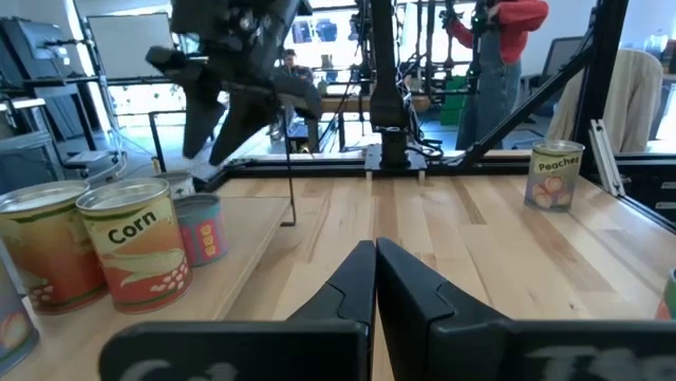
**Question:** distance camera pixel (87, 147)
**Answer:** 3.569 m.

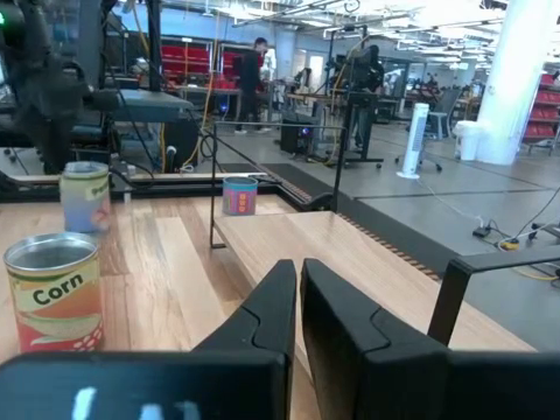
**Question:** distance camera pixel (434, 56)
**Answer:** 4.633 m.

